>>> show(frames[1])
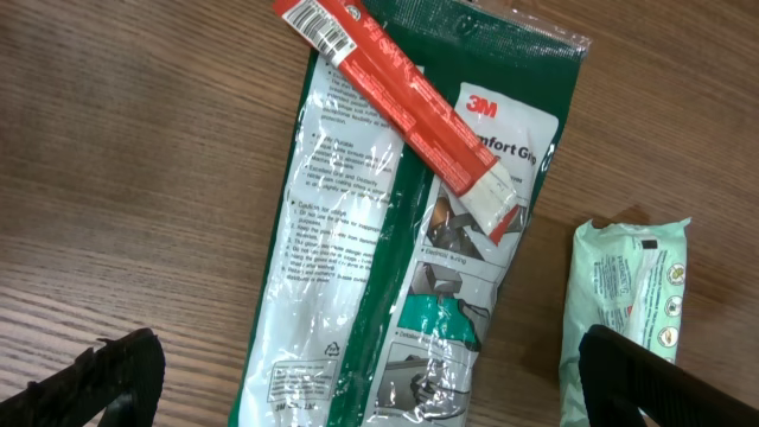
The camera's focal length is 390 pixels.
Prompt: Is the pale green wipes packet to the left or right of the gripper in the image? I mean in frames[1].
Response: Right.

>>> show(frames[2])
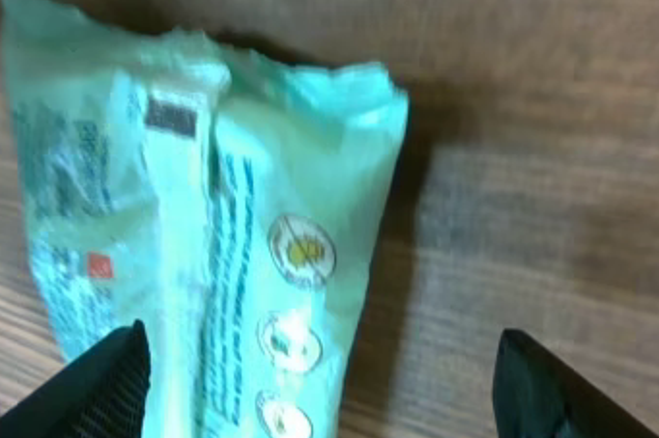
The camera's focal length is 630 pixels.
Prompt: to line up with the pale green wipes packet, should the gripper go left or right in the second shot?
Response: Left.

